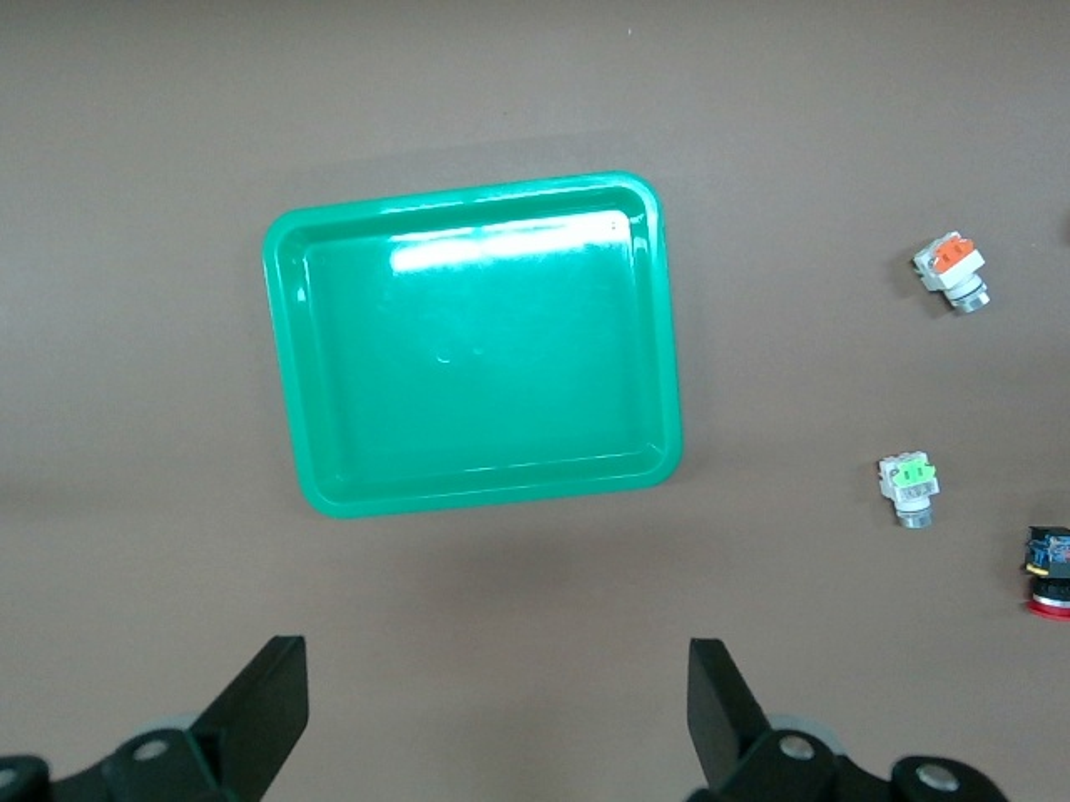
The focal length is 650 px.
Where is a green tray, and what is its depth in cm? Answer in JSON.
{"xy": [477, 355], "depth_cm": 57.2}
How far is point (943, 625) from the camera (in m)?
0.604
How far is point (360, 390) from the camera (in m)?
0.578
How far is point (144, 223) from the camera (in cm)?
56.2
